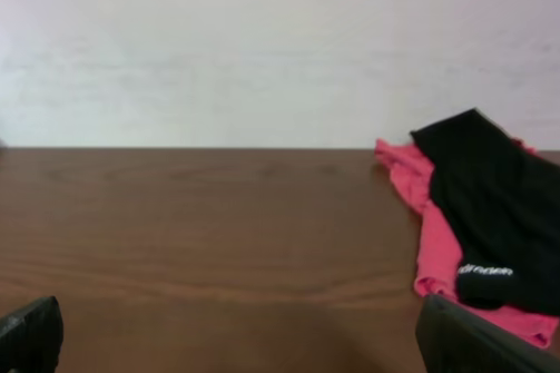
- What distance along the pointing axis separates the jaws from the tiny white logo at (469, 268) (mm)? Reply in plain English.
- Looking down the gripper's axis, the fingertips are behind the tiny white logo at (469, 268) by 206 mm.
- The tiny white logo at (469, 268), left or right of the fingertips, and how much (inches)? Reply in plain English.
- The TCP must translate sideways to align with the tiny white logo at (469, 268), by 8.5 in to the right.
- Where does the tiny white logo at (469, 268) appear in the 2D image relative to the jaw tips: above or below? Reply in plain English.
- In the 2D image, the tiny white logo at (469, 268) is above the jaw tips.
